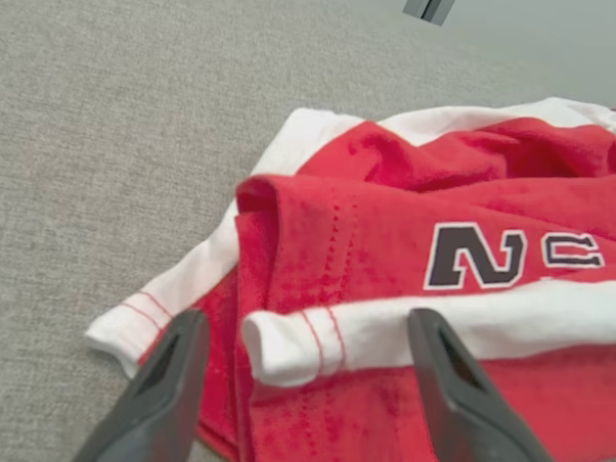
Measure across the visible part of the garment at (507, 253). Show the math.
Physical size ≈ 14.6 cm
Edge pixels: (445, 108), (596, 460)
Apparent size = √((596 - 445)² + (460 - 108)²) = 383 px
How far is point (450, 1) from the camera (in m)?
0.680
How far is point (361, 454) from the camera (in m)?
0.119
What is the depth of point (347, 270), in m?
0.114
